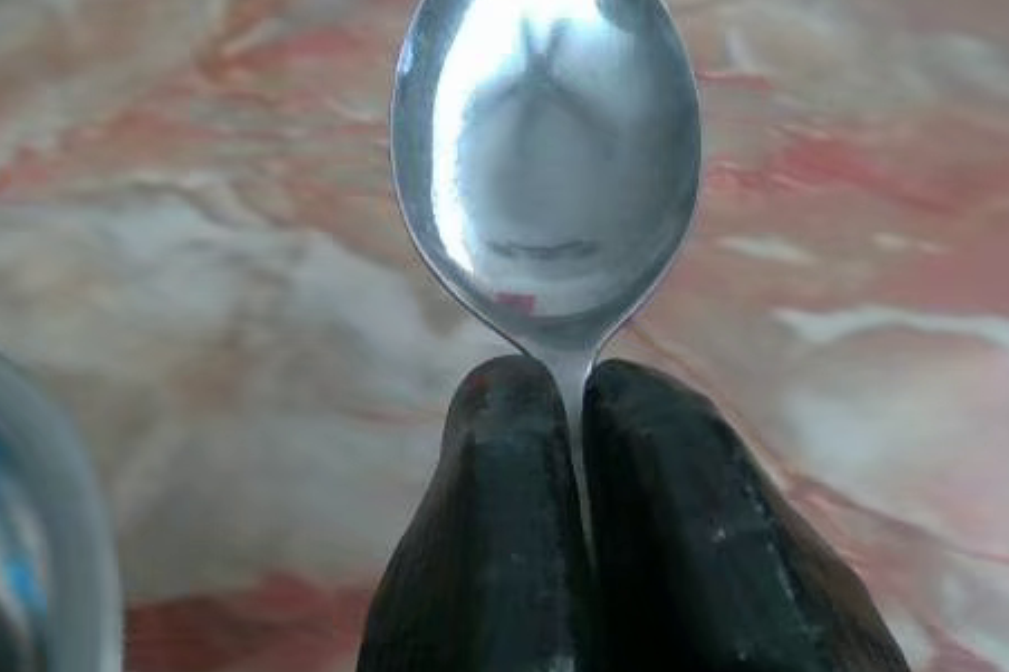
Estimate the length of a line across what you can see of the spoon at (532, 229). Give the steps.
Real size ≈ 3.6 cm
Opposite edges: (409, 229), (686, 229)
Size in the image = 686 - 409 = 277 px
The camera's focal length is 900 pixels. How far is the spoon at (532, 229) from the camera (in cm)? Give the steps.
Depth = focal length × real size / size in the image = 900 × 3.6 / 277 = 11.7 cm
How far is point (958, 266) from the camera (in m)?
0.214
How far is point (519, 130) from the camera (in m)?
0.118
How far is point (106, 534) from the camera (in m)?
0.138
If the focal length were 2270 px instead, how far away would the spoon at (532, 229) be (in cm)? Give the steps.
Depth = focal length × real size / size in the image = 2270 × 3.6 / 277 = 29.5 cm
